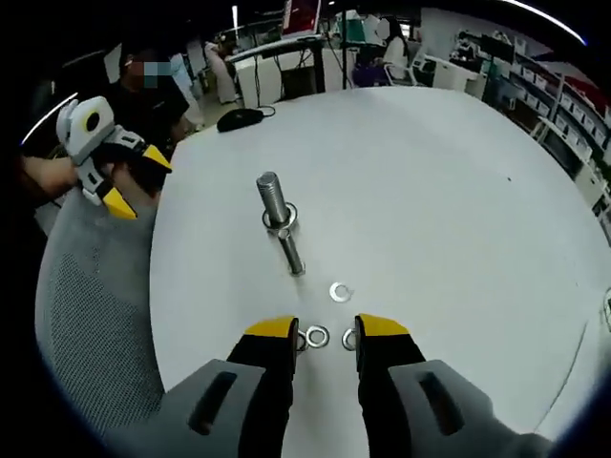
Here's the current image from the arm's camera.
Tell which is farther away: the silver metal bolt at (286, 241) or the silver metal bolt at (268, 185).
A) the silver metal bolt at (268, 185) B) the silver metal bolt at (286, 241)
A) the silver metal bolt at (268, 185)
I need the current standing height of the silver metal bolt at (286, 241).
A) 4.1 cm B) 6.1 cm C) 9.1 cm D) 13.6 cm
B) 6.1 cm
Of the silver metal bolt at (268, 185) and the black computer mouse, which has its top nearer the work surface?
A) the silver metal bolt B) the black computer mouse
B) the black computer mouse
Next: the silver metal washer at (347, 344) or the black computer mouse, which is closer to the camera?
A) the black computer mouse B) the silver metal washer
B) the silver metal washer
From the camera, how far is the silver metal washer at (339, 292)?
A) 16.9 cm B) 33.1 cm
A) 16.9 cm
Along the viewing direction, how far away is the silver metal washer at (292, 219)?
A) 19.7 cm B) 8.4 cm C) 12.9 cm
A) 19.7 cm
